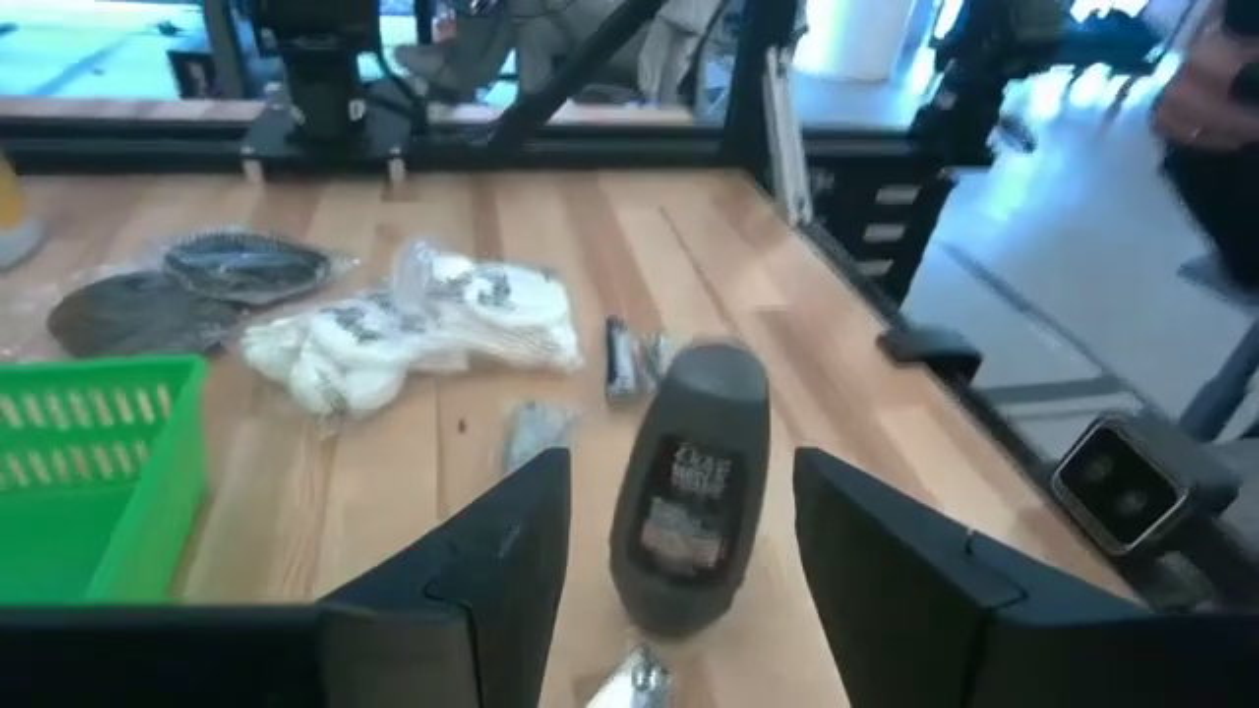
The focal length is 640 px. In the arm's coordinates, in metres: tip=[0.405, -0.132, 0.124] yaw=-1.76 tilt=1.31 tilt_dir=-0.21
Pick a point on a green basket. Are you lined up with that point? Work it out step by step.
Green basket: at (103, 445)
Where the gripper would land if lowered vertically: below the image
Gap right in the image ≈ -0.210 m
Gap up in the image ≈ 0.104 m
Image right, in the arm's axes = (cos(yaw), sin(yaw)) = (cos(-1.76), sin(-1.76)) = (-0.188, -0.982)
Image up, in the arm's axes = (-sin(yaw), cos(yaw)) = (0.982, -0.188)
Move = gap right * image right + gap up * image up = -0.210 * (-0.188, -0.982) + 0.104 * (0.982, -0.188) = (0.142, 0.187) m
Goal = tip + move = (0.405, -0.132) + (0.142, 0.187) = (0.547, 0.055) m
Length of the move = sqrt(0.142^2 + 0.187^2) = 0.235 m
Lined up (within 0.02 m)? 0.235 >= 0.02, so no
